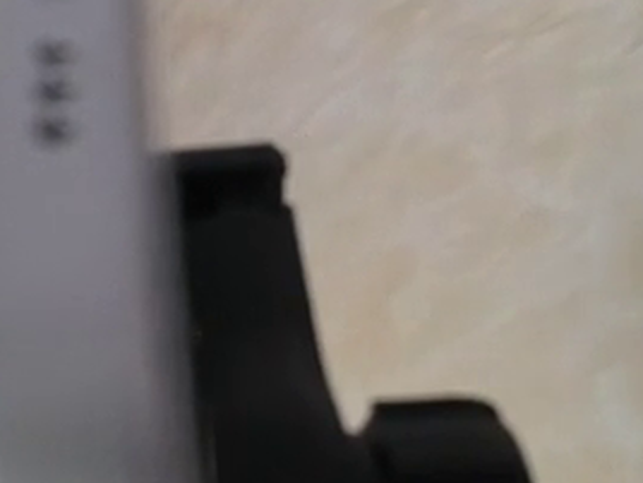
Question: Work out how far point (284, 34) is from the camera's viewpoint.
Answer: approx. 438 mm

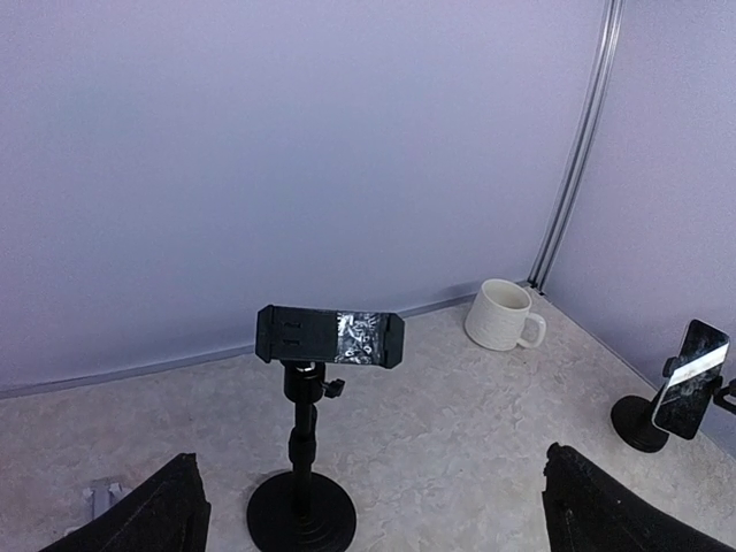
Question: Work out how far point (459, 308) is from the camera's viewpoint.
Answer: approx. 743 mm

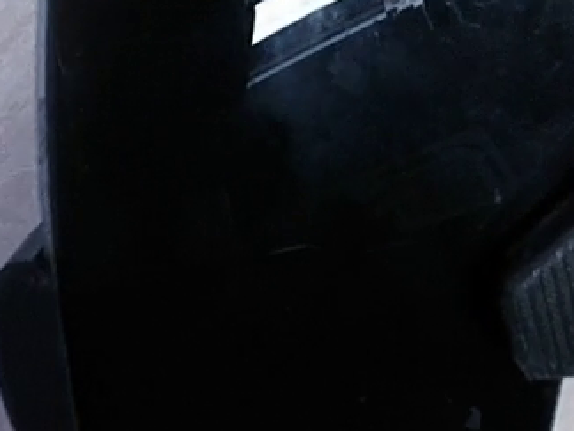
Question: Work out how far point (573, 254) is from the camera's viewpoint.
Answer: approx. 69 mm

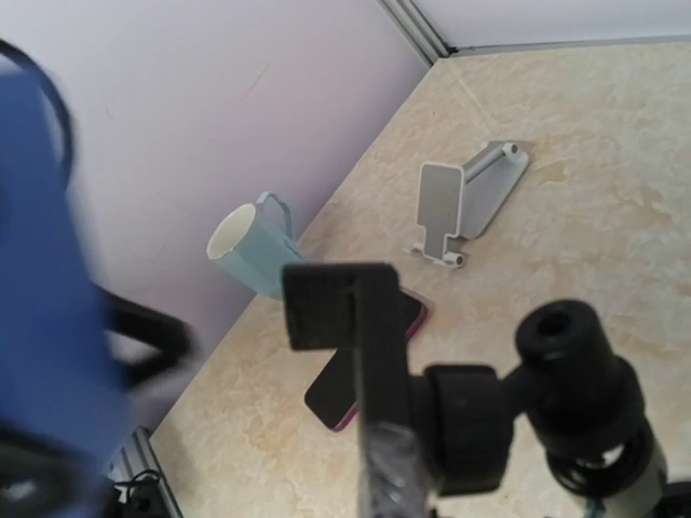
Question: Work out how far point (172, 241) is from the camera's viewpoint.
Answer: approx. 725 mm

